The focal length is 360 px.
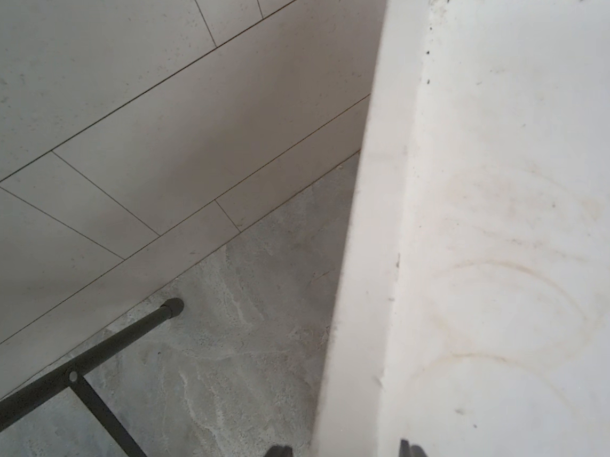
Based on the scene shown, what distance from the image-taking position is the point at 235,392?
351mm

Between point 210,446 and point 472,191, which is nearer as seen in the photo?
point 472,191

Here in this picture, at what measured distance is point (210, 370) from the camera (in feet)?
1.20

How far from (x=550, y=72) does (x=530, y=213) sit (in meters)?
0.06

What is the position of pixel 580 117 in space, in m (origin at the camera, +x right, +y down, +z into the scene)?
(0.103, -0.039, 0.126)

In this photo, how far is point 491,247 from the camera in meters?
0.12

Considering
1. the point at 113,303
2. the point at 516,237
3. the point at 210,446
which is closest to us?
the point at 516,237

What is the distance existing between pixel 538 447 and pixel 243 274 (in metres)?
0.33

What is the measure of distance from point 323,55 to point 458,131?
0.21m

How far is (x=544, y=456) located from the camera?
0.09m

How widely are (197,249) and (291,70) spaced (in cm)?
19.8

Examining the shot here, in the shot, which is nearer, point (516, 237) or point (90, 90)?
point (516, 237)

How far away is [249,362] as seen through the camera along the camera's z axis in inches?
14.17

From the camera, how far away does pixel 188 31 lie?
24.2 centimetres

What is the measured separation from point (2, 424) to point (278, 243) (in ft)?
0.83

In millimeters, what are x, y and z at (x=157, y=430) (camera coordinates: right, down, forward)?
(-140, 182, 352)

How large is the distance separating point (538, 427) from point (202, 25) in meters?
0.26

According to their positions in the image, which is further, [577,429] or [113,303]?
[113,303]

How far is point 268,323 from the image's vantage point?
371 millimetres

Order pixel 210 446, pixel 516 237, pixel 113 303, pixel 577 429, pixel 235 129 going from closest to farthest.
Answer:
pixel 577 429
pixel 516 237
pixel 235 129
pixel 210 446
pixel 113 303

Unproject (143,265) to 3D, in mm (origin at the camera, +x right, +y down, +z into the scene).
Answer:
(-155, 36, 370)

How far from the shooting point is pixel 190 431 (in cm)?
34.6

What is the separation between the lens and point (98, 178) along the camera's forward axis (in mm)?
280
